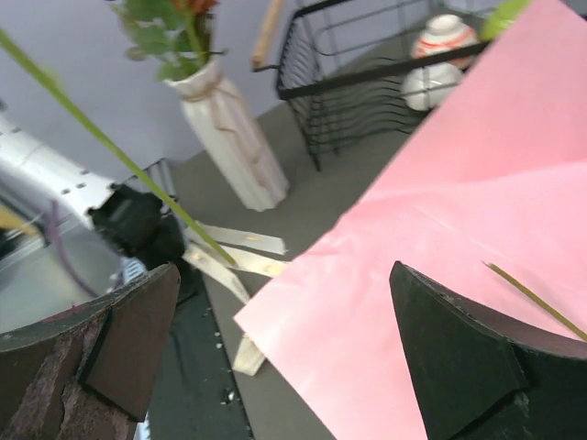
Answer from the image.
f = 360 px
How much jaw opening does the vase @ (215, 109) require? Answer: Roughly 79 mm.
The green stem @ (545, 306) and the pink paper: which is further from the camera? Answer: The pink paper.
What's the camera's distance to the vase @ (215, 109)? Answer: Roughly 452 mm.
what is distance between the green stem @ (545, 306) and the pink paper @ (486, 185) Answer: Roughly 173 mm.
